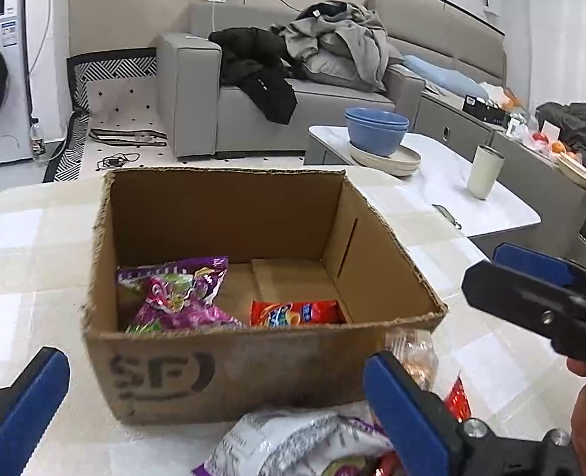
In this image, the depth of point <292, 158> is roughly 2001 millimeters.
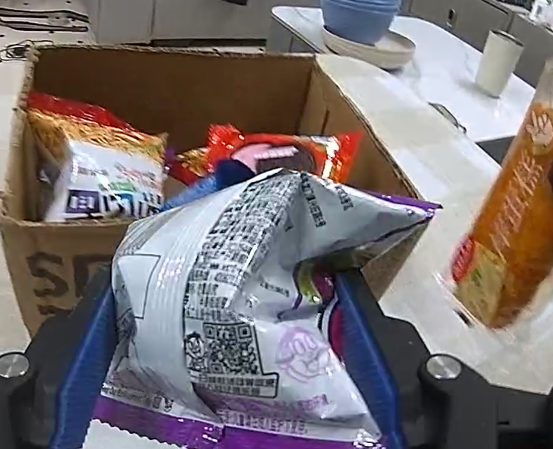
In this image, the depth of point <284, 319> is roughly 101 millimeters.
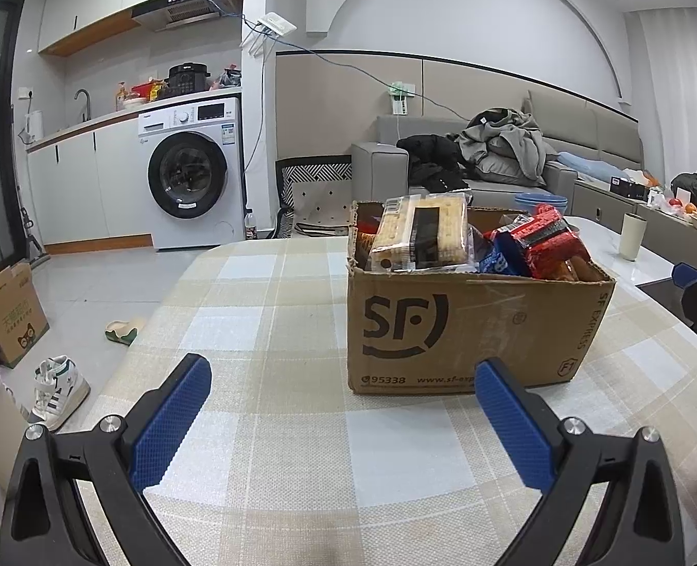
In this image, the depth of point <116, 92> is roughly 2016 millimeters.
